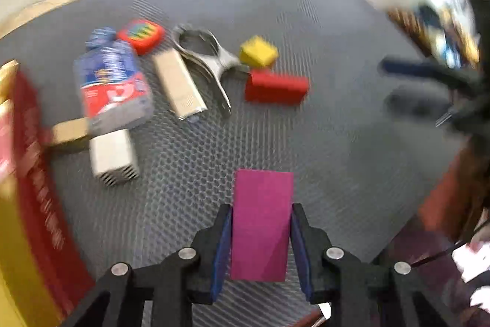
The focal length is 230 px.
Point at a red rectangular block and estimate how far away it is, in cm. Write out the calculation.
Location: (264, 86)
Edge pixels: (246, 84), (308, 90)
Span in pixels = sqrt((308 - 246)^2 + (90 - 84)^2) = 62 px
Actual span: about 6.9 cm
Depth = focal length * actual span / span in pixels = 230 * 6.9 / 62 = 25.6 cm
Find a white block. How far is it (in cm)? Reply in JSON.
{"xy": [114, 163], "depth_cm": 15.6}
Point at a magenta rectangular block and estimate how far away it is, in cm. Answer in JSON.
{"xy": [262, 196], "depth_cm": 11.6}
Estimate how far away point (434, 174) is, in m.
0.30
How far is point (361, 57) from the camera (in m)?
0.36
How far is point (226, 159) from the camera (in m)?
0.21
